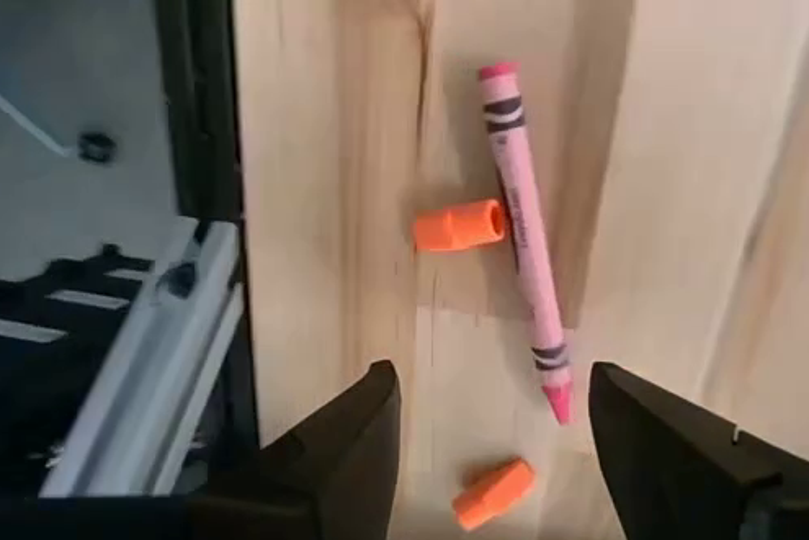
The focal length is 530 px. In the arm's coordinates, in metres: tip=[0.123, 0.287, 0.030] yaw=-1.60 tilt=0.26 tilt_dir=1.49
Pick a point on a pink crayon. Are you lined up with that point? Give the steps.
Pink crayon: pixel (502, 100)
Where the gripper would land: (524, 328)
Gap right in the image ≈ -0.008 m
Gap up in the image ≈ 0.055 m
Image right, in the arm's axes = (cos(yaw), sin(yaw)) = (cos(-1.60), sin(-1.60)) = (-0.029, -1.000)
Image up, in the arm's axes = (-sin(yaw), cos(yaw)) = (1.000, -0.029)
Move = gap right · image right + gap up · image up = -0.008 · (-0.029, -1.000) + 0.055 · (1.000, -0.029) = (0.055, 0.006) m
Target = tip + move = (0.123, 0.287) + (0.055, 0.006) = (0.178, 0.293) m
Distance to move = √(0.055² + 0.006²) = 0.055 m
Lined up (within 0.02 m)? 0.055 ≥ 0.02, so no
